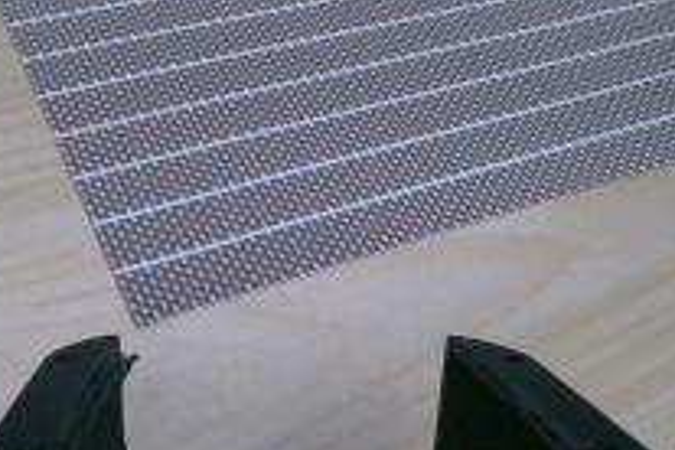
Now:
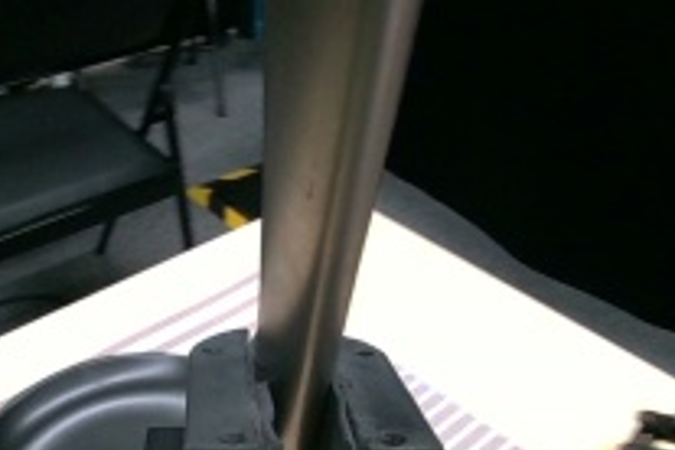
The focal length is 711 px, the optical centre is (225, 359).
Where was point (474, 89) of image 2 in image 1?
out of view
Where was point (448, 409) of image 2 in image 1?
out of view
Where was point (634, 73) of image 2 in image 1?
out of view
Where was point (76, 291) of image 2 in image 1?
out of view
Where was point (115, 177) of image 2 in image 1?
out of view
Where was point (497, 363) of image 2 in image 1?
out of view
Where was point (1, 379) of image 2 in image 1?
out of view
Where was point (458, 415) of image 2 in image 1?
out of view
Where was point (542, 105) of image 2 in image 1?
out of view
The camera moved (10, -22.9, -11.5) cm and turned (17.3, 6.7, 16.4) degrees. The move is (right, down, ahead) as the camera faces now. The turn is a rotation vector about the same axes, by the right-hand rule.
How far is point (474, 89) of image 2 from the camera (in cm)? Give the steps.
Same point in image 1: out of view, so can't triangulate
Depth ≈ 99.4 cm
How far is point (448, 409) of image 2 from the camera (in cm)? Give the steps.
Same point in image 1: out of view, so can't triangulate
Depth ≈ 48.6 cm
